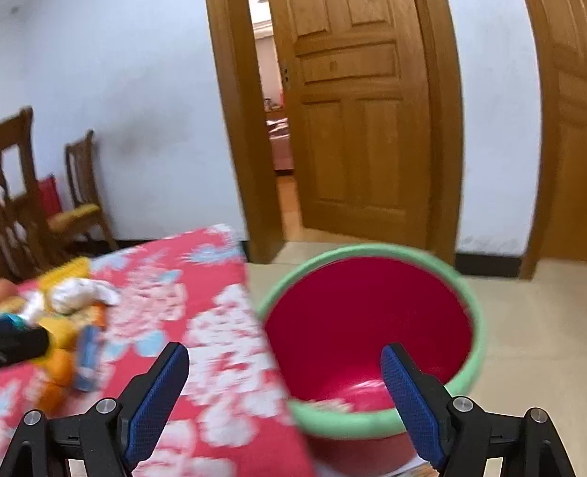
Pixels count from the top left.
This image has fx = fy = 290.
1. Range to the spot at pixel (349,252) (metres)? Format: JSON
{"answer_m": 0.37}
2. Let me know the depth of the spot at pixel (382,107). Give it in metres. Format: JSON
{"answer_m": 1.21}
3. please estimate depth for the spot at pixel (299,410)
Give it in metres. Format: JSON
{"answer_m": 0.18}
4. I'm checking: the spot at pixel (56,202) further than 0.7m from the camera? Format: JSON
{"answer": true}
5. How far away does the spot at pixel (158,236) sit from the point where this was shot (metres)? Format: JSON
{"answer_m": 1.65}
6. Guess how far the spot at pixel (173,150) is from the lens. Give it in metres. Format: JSON
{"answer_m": 1.35}
7. For this image, determine the depth of the spot at pixel (231,157). Give it in metres. Format: JSON
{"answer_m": 1.27}
